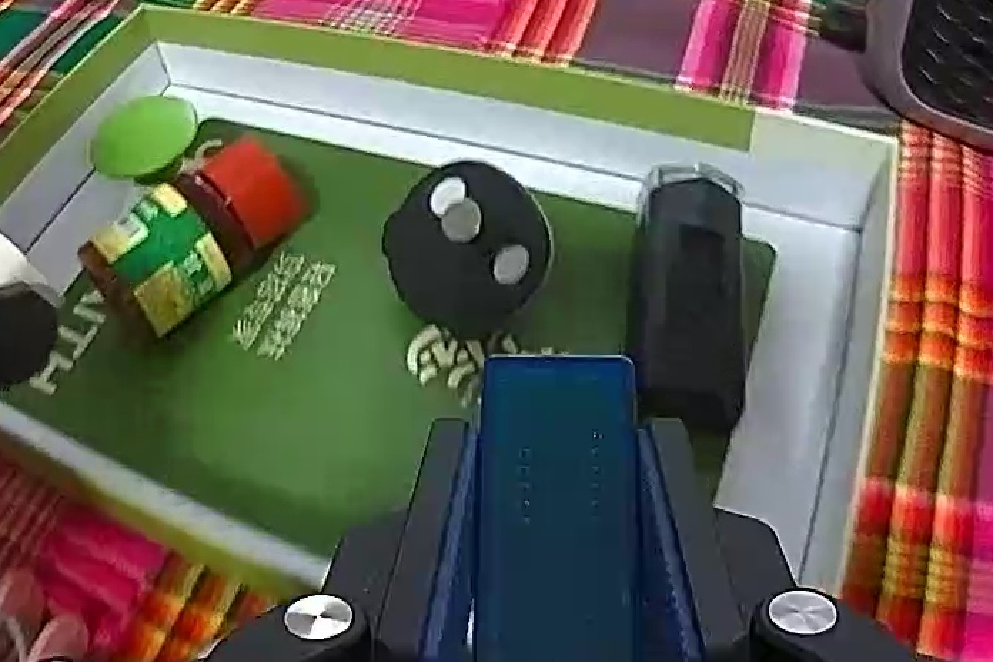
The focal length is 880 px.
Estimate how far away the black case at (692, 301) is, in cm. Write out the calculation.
True size ≈ 2.7 cm
Opposite edges: (629, 301), (746, 301)
Size in the image = 746 - 629 = 117 px
Depth = focal length · true size / size in the image = 880 · 2.7 / 117 = 20.3 cm
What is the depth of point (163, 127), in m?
0.23
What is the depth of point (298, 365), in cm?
21.0
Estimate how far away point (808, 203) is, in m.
0.23
